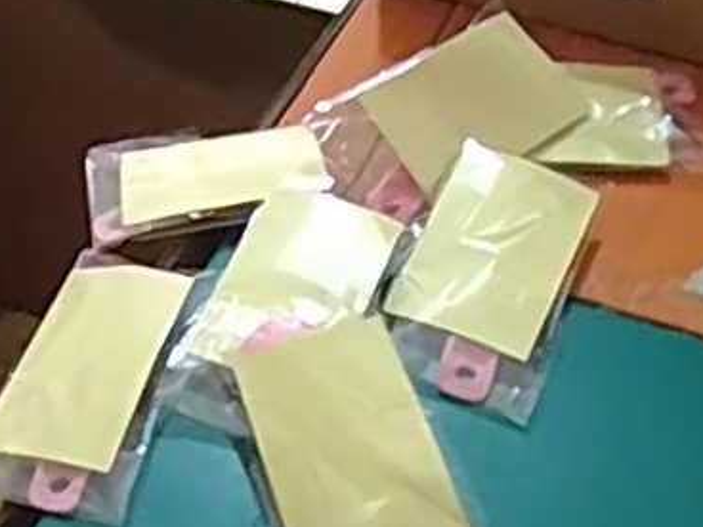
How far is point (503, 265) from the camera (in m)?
0.47
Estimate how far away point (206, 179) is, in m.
0.54
